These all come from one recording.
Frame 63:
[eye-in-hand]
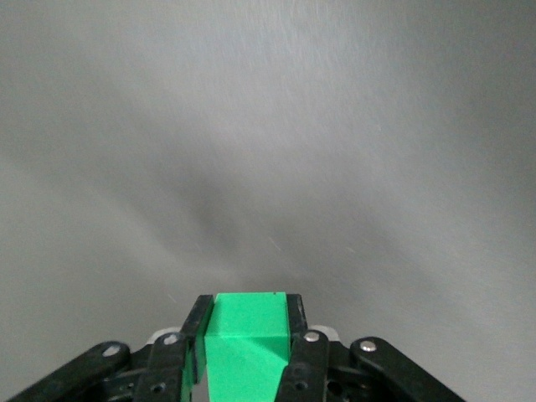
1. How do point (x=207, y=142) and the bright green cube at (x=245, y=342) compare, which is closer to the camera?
That would be the bright green cube at (x=245, y=342).
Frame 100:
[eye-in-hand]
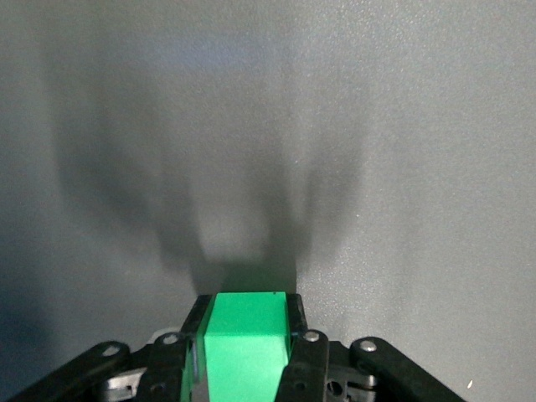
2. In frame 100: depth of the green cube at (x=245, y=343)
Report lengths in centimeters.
Somewhere near 13 centimeters.
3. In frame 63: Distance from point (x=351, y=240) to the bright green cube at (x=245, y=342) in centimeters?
Roughly 11 centimeters in a straight line.
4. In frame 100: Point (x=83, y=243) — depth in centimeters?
Close to 17 centimeters.
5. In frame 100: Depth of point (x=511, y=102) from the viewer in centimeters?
The camera is 14 centimeters from point (x=511, y=102).
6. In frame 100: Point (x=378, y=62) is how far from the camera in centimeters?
Its depth is about 14 centimeters.
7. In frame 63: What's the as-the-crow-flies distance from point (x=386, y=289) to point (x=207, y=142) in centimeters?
Around 16 centimeters.
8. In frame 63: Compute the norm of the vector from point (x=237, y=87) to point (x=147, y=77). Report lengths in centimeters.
approx 6 centimeters
